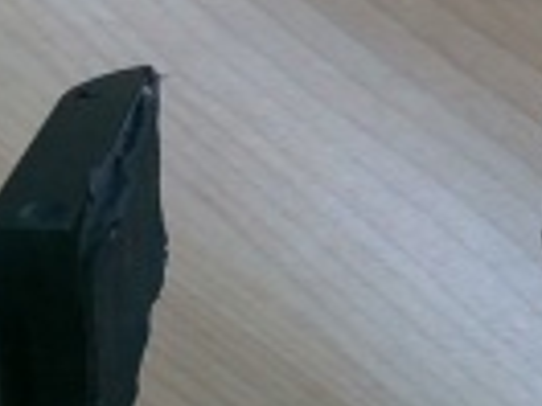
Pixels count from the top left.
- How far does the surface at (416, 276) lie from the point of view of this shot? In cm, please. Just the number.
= 20.0
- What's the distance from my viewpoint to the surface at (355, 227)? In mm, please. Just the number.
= 203
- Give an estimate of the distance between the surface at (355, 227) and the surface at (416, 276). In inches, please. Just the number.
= 0.7
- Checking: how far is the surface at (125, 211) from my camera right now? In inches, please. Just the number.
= 3.2
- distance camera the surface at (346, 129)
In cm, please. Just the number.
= 20.9
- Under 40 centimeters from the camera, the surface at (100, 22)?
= yep
